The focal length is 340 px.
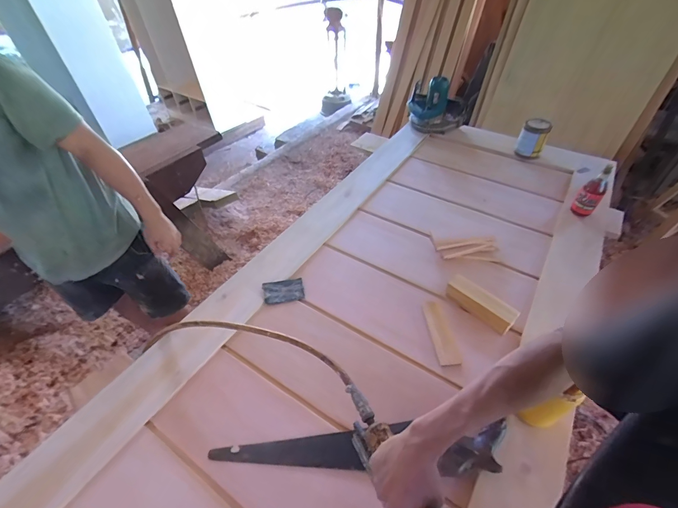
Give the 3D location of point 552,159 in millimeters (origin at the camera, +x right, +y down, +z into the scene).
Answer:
(889, -393, 1402)

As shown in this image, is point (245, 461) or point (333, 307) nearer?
point (245, 461)

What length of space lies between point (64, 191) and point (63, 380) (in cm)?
90.7

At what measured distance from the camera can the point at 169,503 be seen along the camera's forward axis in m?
0.618

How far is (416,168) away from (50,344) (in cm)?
170.8

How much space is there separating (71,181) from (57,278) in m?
0.351

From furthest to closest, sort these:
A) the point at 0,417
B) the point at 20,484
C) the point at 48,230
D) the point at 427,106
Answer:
the point at 427,106 → the point at 0,417 → the point at 48,230 → the point at 20,484

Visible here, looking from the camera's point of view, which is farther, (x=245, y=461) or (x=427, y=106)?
(x=427, y=106)

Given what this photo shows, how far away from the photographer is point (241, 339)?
33.88 inches

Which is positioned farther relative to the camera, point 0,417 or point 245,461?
point 0,417

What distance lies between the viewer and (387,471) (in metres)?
0.481

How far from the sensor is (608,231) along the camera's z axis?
116.2 cm

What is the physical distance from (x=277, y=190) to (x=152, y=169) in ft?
4.059

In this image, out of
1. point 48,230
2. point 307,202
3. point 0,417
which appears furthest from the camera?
point 307,202

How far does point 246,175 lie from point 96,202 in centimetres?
182.0

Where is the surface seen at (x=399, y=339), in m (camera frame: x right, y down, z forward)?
(0.152, 0.216, 0.851)

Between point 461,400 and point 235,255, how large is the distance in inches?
76.54

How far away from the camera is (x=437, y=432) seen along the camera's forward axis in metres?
0.463

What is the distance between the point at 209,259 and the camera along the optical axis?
202.8cm

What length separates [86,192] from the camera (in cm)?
97.8

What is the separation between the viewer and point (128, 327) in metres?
1.663

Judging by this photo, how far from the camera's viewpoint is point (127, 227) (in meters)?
1.079

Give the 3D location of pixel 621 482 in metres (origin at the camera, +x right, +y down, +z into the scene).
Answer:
(0.243, 0.197, 0.289)
